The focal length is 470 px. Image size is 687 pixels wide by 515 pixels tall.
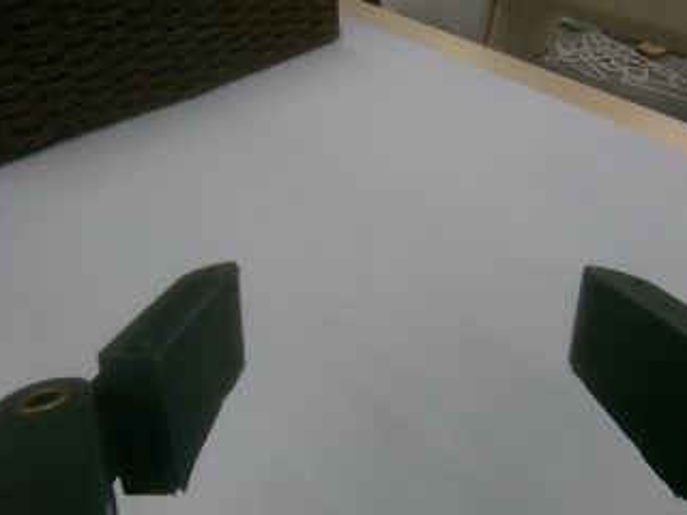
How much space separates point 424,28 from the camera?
552mm

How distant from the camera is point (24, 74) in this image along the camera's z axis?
0.32 m

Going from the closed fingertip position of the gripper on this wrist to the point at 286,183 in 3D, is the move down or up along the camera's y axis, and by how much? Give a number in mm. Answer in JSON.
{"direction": "up", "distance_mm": 58}

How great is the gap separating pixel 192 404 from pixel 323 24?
47.0 centimetres

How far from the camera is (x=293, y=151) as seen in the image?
353 millimetres

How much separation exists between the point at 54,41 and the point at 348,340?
0.29 meters

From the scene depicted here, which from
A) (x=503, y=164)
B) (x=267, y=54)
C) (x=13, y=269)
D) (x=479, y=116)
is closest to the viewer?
(x=13, y=269)

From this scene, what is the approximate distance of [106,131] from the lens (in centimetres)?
37.0

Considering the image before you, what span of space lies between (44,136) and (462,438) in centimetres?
34.8

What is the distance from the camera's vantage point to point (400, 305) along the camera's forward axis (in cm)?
25.5

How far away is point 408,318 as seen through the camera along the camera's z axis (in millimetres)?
249

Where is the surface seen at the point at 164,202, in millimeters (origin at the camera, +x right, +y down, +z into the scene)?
(-118, -36, 313)

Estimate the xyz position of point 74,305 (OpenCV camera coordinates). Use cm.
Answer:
(-14.4, 2.6, 25.5)

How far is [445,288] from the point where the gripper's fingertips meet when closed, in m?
0.16

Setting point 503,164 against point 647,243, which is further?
point 503,164

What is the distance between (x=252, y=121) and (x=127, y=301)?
18.9 centimetres

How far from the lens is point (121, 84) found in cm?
36.5

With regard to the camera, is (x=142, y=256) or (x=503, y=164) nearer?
(x=142, y=256)

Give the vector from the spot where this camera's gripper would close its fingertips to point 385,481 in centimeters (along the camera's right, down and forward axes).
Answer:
(0.4, 8.7, 8.1)

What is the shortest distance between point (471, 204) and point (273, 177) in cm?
13.9

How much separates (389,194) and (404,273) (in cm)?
7.2

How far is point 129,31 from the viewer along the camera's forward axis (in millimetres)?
350

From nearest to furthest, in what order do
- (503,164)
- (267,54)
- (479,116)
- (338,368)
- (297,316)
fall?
1. (338,368)
2. (297,316)
3. (503,164)
4. (479,116)
5. (267,54)

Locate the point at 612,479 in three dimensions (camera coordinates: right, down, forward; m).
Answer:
(0.114, 0.094, 0.191)

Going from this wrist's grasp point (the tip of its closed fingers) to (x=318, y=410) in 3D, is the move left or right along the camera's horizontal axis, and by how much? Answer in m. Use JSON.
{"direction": "left", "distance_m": 0.025}

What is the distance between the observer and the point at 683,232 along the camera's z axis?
29.5 centimetres

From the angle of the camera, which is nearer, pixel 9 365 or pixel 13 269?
pixel 9 365
